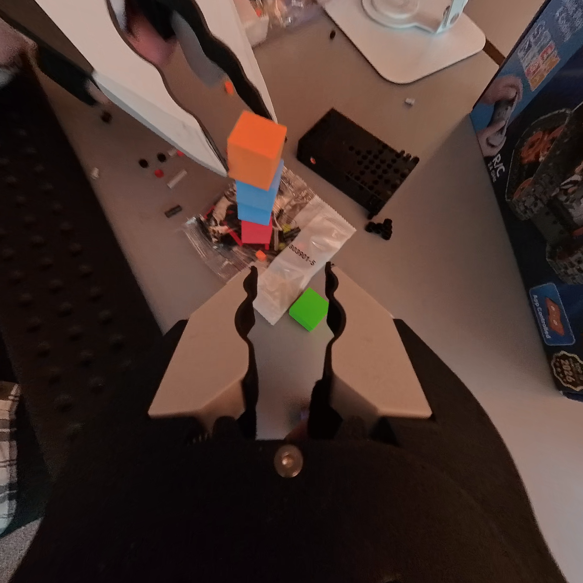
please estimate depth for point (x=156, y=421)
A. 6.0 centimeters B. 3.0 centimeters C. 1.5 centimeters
A. 6.0 centimeters

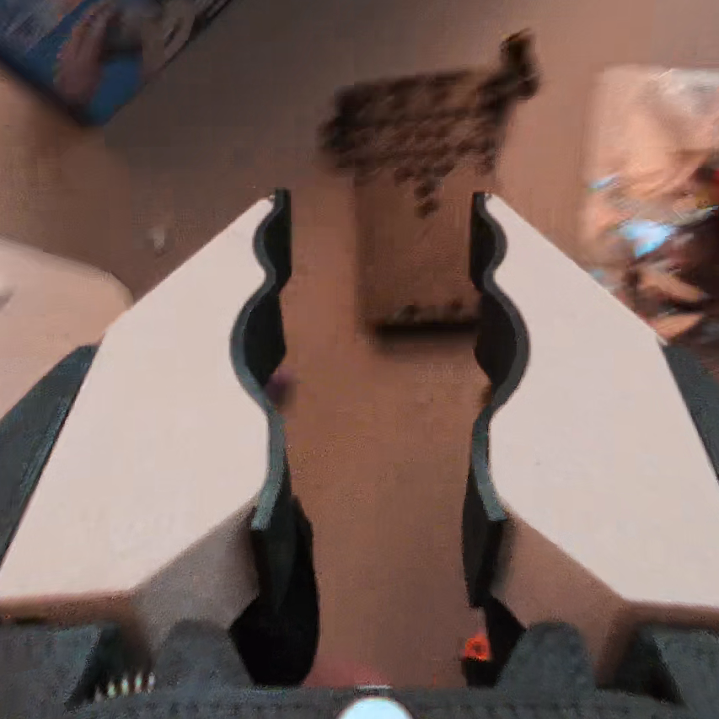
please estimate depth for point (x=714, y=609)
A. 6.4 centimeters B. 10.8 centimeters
A. 6.4 centimeters

